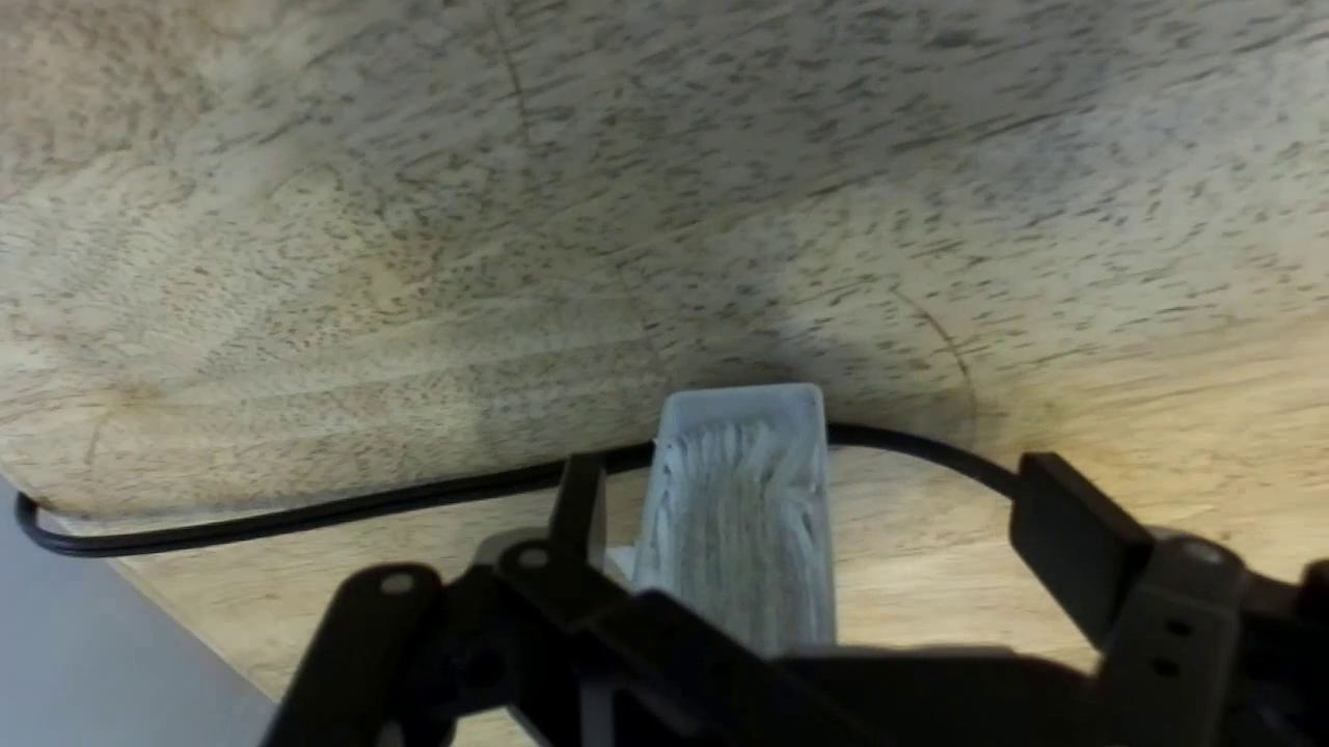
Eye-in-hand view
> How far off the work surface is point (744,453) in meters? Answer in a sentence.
Measured up from the work surface, point (744,453) is at 0.031 m.
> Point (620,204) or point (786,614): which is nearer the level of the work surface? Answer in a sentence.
Of point (620,204) and point (786,614), point (620,204) is lower.
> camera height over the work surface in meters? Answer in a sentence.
The lens's height over the work surface is 0.166 m.
